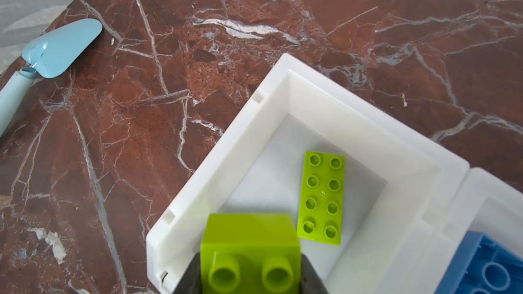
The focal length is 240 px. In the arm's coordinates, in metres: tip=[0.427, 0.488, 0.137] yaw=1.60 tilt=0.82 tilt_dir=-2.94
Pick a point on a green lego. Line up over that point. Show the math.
Green lego: at (249, 236)
Going straight down, the gripper lands at: (244, 264)
Gap right in the picture ~ 0.005 m
Gap up in the picture ~ 0.010 m
Picture right, in the arm's axes = (cos(yaw), sin(yaw)) = (cos(1.60), sin(1.60)) = (-0.029, 1.000)
Picture up, in the arm's axes = (-sin(yaw), cos(yaw)) = (-1.000, -0.029)
Move = gap right * picture right + gap up * picture up = 0.005 * (-0.029, 1.000) + 0.010 * (-1.000, -0.029) = (-0.010, 0.005) m
New position = tip + move = (0.427, 0.488) + (-0.010, 0.005) = (0.417, 0.493) m
Distance to move = sqrt((-0.010)**2 + 0.005**2) = 0.011 m
Lined up before moving (within 0.02 m)? 0.011 < 0.02, so yes
